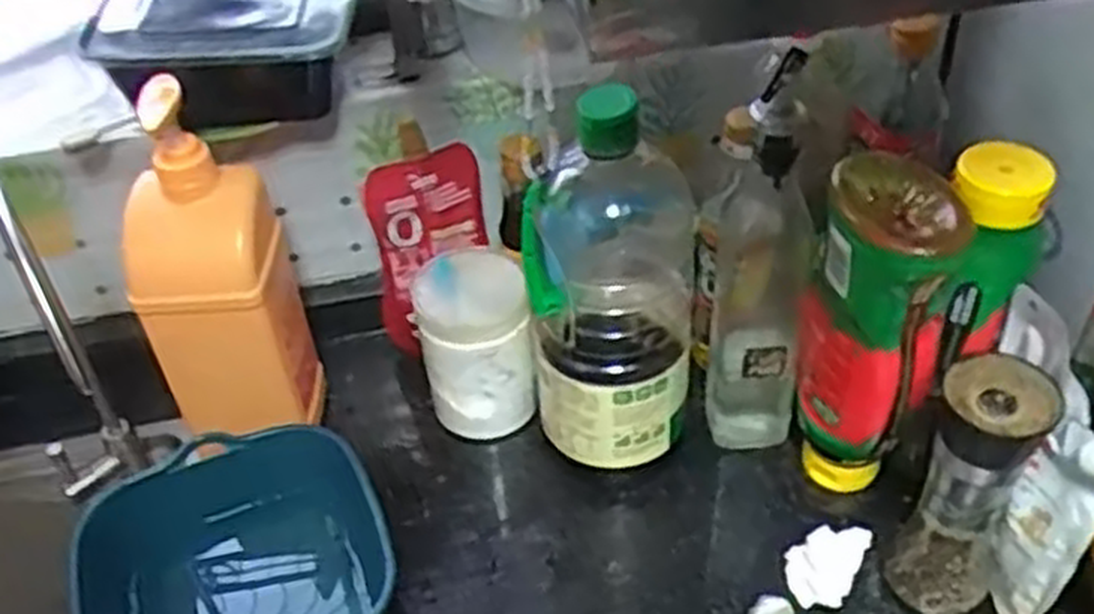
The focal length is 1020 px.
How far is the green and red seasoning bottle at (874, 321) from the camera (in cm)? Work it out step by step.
Edge pixels: (911, 157), (835, 491)
True size ~ 22.0 cm
Apparent size = sqrt((911 - 835)**2 + (491 - 157)**2) = 343 px
Distance = focal length * true size / apparent size = 1020 * 22.0 / 343 = 65.4 cm
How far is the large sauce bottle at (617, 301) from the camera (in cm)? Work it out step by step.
Edge pixels: (614, 83), (614, 470)
True size ~ 24.8 cm
Apparent size = 470 - 83 = 387 px
Distance = focal length * true size / apparent size = 1020 * 24.8 / 387 = 65.4 cm
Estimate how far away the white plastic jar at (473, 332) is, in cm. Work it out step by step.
Edge pixels: (457, 249), (492, 441)
True size ~ 14.5 cm
Apparent size = sqrt((492 - 457)**2 + (441 - 249)**2) = 195 px
Distance = focal length * true size / apparent size = 1020 * 14.5 / 195 = 75.8 cm
